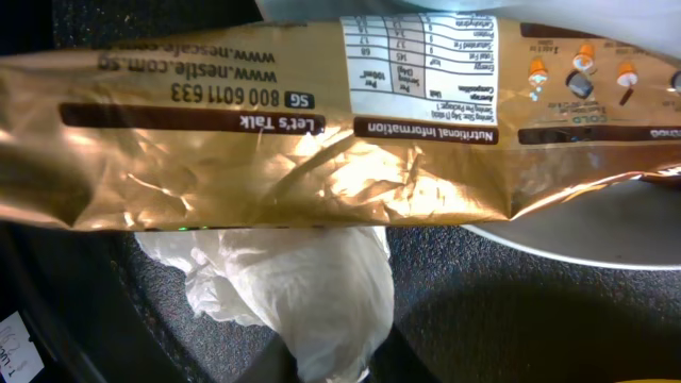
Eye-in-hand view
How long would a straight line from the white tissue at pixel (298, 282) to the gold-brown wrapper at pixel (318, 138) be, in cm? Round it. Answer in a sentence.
From the white tissue at pixel (298, 282) to the gold-brown wrapper at pixel (318, 138) it is 4 cm.
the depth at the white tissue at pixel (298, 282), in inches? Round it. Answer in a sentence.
In camera coordinates, the white tissue at pixel (298, 282) has a depth of 3 in.
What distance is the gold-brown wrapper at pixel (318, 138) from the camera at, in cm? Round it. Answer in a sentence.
The camera sees the gold-brown wrapper at pixel (318, 138) at a depth of 6 cm.
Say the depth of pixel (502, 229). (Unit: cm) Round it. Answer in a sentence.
Pixel (502, 229) has a depth from the camera of 8 cm.
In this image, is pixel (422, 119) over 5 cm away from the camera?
Yes
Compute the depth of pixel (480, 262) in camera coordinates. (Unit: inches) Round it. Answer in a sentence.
The z-distance from the camera to pixel (480, 262) is 4 in.
